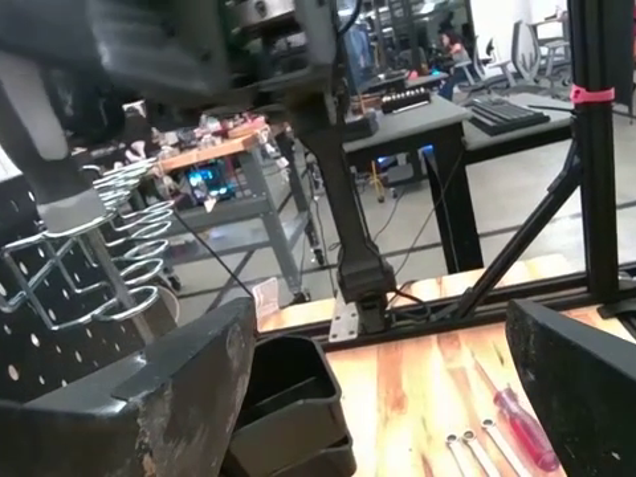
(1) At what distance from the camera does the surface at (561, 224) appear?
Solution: around 237.4 cm
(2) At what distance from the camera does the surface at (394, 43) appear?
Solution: around 465.8 cm
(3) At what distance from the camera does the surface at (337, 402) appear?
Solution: around 31.5 cm
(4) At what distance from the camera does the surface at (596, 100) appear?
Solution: around 51.2 cm
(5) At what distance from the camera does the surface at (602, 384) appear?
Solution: around 7.0 cm
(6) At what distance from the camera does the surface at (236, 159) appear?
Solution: around 214.1 cm
